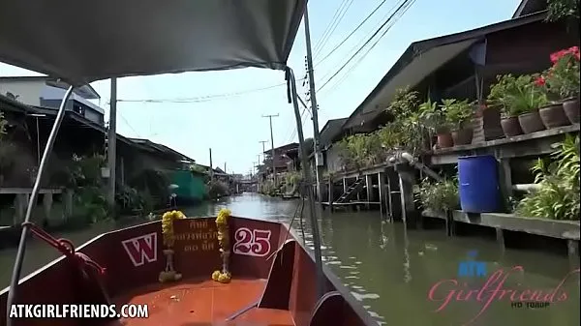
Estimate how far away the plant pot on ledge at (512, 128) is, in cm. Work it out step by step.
Opposite edges: (507, 116), (514, 136)
Physical span: about 25.4 cm
Span in pixels = sqrt((514 - 507)^2 + (136 - 116)^2) = 21 px
Focal length: about 480 px
Distance from the camera = focal length * physical span / span in pixels = 480 * 25.4 / 21 = 580.6 cm
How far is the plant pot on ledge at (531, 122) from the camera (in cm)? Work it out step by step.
Opposite edges: (519, 125), (541, 119)
Physical span: about 25.2 cm
Span in pixels = sqrt((541 - 519)^2 + (125 - 119)^2) = 23 px
Distance from the camera = focal length * physical span / span in pixels = 480 * 25.2 / 23 = 525.9 cm
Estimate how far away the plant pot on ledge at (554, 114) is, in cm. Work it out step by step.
Opposite edges: (542, 120), (565, 113)
Physical span: about 24.2 cm
Span in pixels = sqrt((565 - 542)^2 + (120 - 113)^2) = 24 px
Distance from the camera = focal length * physical span / span in pixels = 480 * 24.2 / 24 = 484.0 cm
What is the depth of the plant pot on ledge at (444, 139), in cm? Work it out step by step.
Opposite edges: (436, 142), (453, 142)
Physical span: about 28.6 cm
Span in pixels = 453 - 436 = 17 px
Distance from the camera = focal length * physical span / span in pixels = 480 * 28.6 / 17 = 807.5 cm
